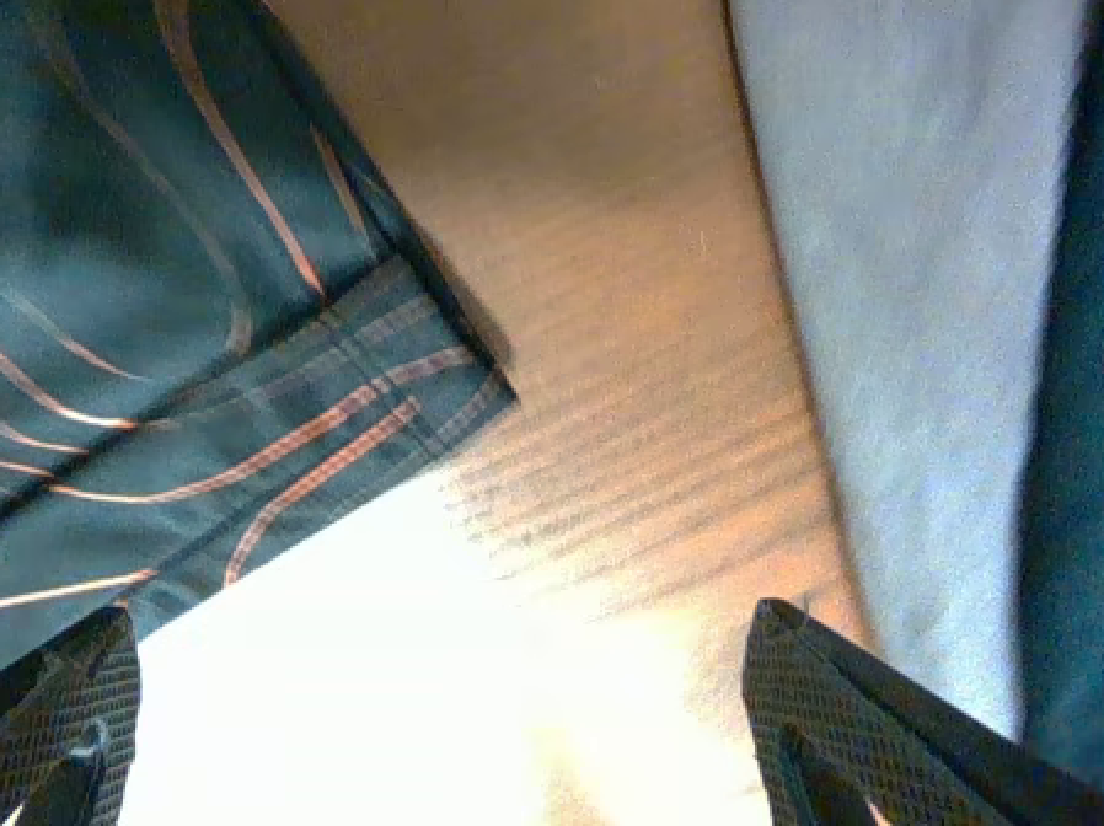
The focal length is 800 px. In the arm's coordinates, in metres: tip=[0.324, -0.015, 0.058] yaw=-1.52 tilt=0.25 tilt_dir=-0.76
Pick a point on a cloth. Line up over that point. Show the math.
Cloth: at (67, 345)
Spot straight below the gripper: (372, 458)
Gap right in the image ≈ -0.057 m
Gap up in the image ≈ 0.026 m
Image right, in the arm's axes = (cos(yaw), sin(yaw)) = (cos(-1.52), sin(-1.52)) = (0.051, -0.999)
Image up, in the arm's axes = (-sin(yaw), cos(yaw)) = (0.999, 0.051)
Move = gap right × image right + gap up × image up = -0.057 × (0.051, -0.999) + 0.026 × (0.999, 0.051) = (0.023, 0.058) m
New position = tip + move = (0.324, -0.015) + (0.023, 0.058) = (0.347, 0.043) m
Distance to move = √(0.023² + 0.058²) = 0.062 m
Lined up before moving (within 0.02 m)? 0.062 ≥ 0.02, so no
